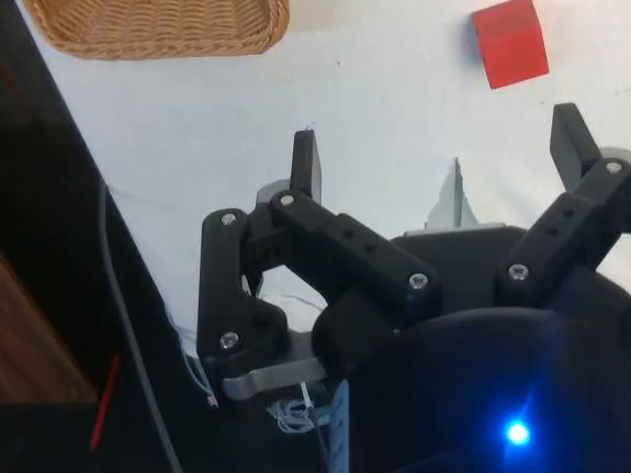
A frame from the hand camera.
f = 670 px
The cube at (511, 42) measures 51 mm across.
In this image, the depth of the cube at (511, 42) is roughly 536 mm.
